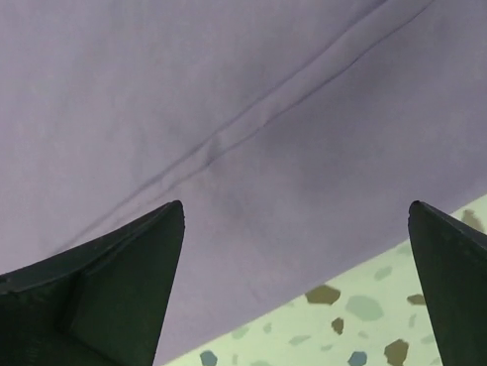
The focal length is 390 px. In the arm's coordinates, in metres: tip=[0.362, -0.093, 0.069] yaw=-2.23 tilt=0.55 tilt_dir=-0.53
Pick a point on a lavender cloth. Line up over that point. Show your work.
Lavender cloth: at (296, 78)
Going straight down, the gripper lands at: (305, 164)
Error right in the image ≈ -0.004 m
Error up in the image ≈ 0.043 m
Image right, in the arm's axes = (cos(yaw), sin(yaw)) = (cos(-2.23), sin(-2.23)) = (-0.612, -0.790)
Image up, in the arm's axes = (-sin(yaw), cos(yaw)) = (0.790, -0.612)
Move = error right × image right + error up × image up = -0.004 × (-0.612, -0.790) + 0.043 × (0.790, -0.612) = (0.036, -0.023) m
New position = tip + move = (0.362, -0.093) + (0.036, -0.023) = (0.398, -0.116) m
Distance to move = √(0.036² + (-0.023)²) = 0.043 m
Lined up to begin with (within 0.02 m)? 0.043 ≥ 0.02, so no
